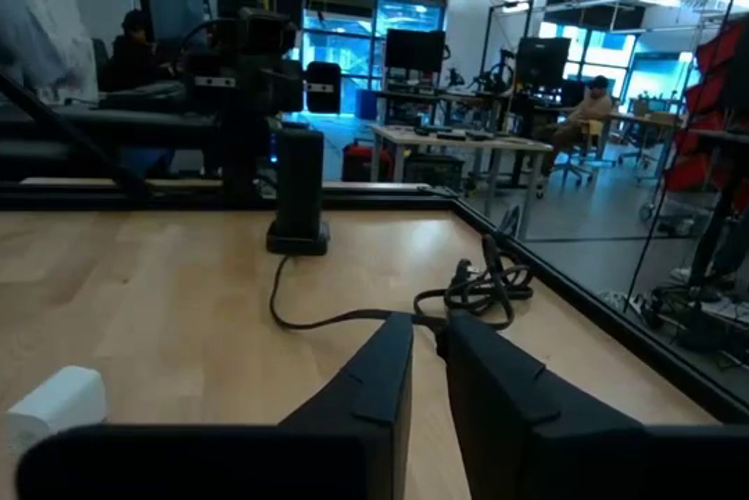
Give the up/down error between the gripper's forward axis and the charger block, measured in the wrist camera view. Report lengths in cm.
Down 11.6 cm
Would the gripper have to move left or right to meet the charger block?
Left
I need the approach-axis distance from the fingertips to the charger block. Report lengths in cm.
11.4 cm
